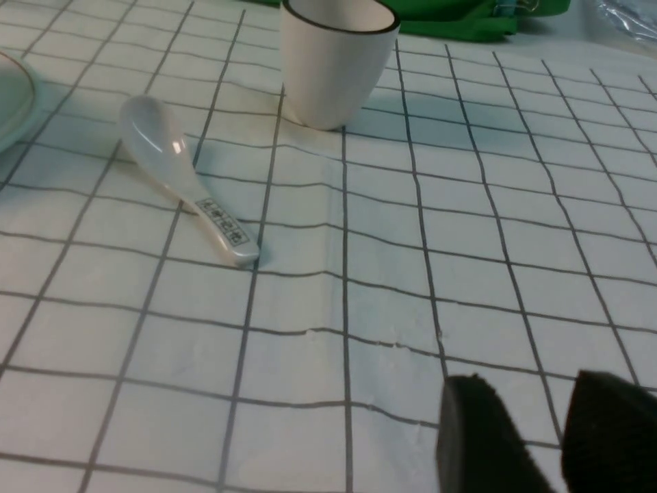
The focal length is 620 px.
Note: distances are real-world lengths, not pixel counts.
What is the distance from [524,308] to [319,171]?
0.497ft

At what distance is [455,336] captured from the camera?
1.023ft

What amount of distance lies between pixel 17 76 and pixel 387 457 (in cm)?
32.7

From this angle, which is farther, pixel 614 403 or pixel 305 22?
pixel 305 22

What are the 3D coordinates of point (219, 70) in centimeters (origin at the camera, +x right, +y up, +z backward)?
(-8.5, 13.7, -48.4)

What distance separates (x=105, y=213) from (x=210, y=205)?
0.185 ft

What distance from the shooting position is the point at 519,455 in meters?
0.08

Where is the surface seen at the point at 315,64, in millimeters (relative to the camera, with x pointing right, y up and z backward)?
(-9, 116, -399)

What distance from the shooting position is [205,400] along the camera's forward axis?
255 millimetres

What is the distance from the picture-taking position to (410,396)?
27.7 centimetres

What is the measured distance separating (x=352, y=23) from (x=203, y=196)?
0.17m

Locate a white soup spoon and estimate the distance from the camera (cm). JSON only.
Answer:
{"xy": [182, 179], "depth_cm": 35.7}

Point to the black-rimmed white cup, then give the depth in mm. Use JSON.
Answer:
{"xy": [337, 62], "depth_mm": 394}

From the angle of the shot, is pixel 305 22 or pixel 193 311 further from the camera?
pixel 305 22

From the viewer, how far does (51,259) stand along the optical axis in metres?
0.30

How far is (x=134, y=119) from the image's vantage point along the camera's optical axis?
0.36 metres

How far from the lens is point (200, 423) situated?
0.25 meters

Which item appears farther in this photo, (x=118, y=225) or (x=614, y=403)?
(x=118, y=225)

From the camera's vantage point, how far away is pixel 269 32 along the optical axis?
1.822 feet
